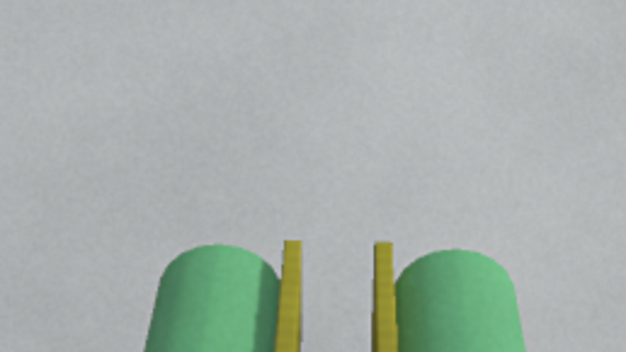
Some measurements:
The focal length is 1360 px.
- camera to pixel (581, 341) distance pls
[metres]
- 0.242 m
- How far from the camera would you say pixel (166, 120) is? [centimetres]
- 23.6 cm
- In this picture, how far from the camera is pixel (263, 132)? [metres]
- 0.238 m
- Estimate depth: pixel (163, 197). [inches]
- 9.2 in
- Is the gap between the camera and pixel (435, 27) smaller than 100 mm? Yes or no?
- no
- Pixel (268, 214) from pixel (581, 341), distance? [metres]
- 0.060 m
